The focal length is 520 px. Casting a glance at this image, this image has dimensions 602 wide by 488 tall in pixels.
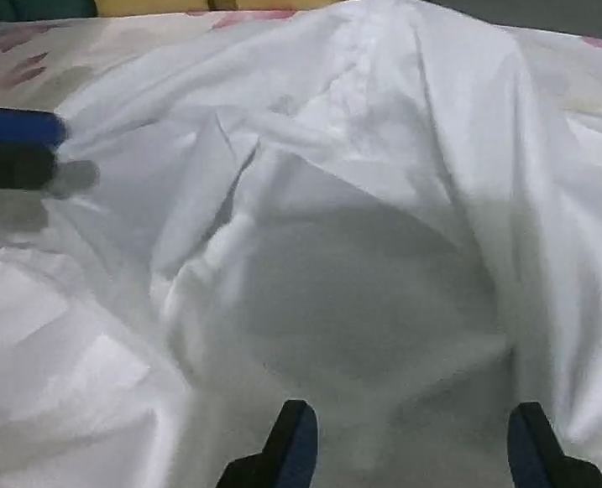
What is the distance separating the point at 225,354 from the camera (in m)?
0.18

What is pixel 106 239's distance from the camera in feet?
0.74

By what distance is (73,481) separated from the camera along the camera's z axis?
0.500 ft

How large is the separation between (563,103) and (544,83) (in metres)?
0.03

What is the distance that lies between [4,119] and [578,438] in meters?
0.26

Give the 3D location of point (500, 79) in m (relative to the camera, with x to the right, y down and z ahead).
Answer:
(0.068, -0.060, 0.167)

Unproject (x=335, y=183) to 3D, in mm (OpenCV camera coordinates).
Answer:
(13, -24, 208)

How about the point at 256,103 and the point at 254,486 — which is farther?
the point at 256,103

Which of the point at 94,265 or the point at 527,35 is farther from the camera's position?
the point at 527,35

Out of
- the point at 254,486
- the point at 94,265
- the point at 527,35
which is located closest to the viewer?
the point at 254,486

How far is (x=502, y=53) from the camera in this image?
170 millimetres

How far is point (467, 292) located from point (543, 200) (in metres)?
0.04

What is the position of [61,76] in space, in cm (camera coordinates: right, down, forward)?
(-20.7, -14.0, 38.8)

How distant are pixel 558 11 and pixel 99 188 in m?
0.48

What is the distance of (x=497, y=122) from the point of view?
0.17 m

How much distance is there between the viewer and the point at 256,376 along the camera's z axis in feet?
0.56

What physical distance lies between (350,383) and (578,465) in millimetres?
86

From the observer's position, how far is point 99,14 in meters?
0.46

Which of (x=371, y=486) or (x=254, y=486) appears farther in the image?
(x=371, y=486)

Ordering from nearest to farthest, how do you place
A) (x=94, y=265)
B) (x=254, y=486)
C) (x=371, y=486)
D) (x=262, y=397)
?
(x=254, y=486)
(x=371, y=486)
(x=262, y=397)
(x=94, y=265)

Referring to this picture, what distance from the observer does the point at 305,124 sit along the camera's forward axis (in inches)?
8.64

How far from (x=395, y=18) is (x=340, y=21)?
2.4 cm

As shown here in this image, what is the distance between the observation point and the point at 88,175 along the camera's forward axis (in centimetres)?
23.3
